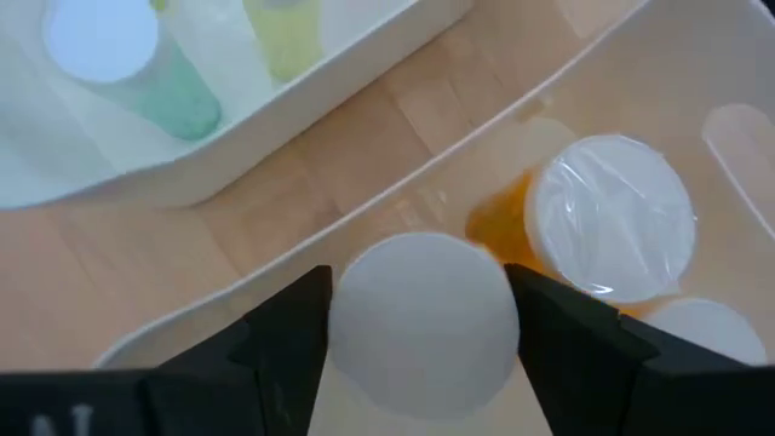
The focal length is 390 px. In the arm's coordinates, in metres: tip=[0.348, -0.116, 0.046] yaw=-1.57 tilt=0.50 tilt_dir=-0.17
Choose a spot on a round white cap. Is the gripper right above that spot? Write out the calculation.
Round white cap: at (424, 331)
Going straight down, the gripper lands at: (423, 282)
Error right in the image ≈ -0.004 m
Error up in the image ≈ -0.010 m
Image right, in the arm's axes = (cos(yaw), sin(yaw)) = (cos(-1.57), sin(-1.57)) = (0.001, -1.000)
Image up, in the arm's axes = (-sin(yaw), cos(yaw)) = (1.000, 0.001)
Move = error right · image right + error up · image up = -0.004 · (0.001, -1.000) + (-0.010) · (1.000, 0.001) = (-0.010, 0.004) m
Goal = tip + move = (0.348, -0.116) + (-0.010, 0.004) = (0.338, -0.112) m
Distance to move = √((-0.010)² + 0.004²) = 0.011 m
Lined up (within 0.02 m)? 0.011 < 0.02, so yes
